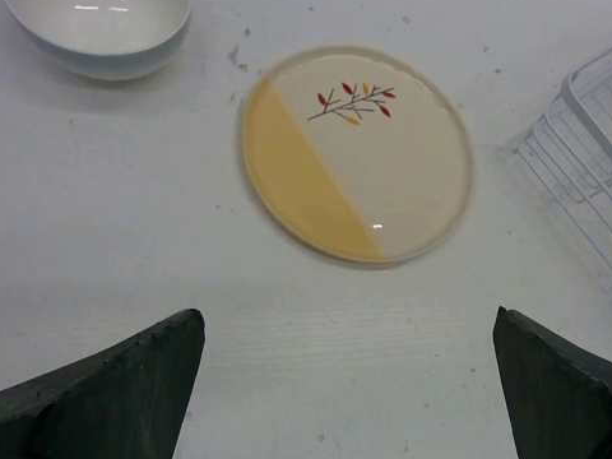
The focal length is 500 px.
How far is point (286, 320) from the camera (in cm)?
37.1
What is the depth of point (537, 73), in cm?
53.5
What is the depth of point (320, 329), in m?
0.38
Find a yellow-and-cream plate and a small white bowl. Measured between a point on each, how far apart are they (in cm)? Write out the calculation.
Yellow-and-cream plate: pixel (357, 152), depth ≈ 42.6 cm
Small white bowl: pixel (96, 8), depth ≈ 38.5 cm
Offset across the image ≈ 22.9 cm
Depth offset = 42.6 − 38.5 = 4.1 cm
Distance = √(offset across the image² + depth offset²) = √(22.9² + 4.1²) = 23.3 cm
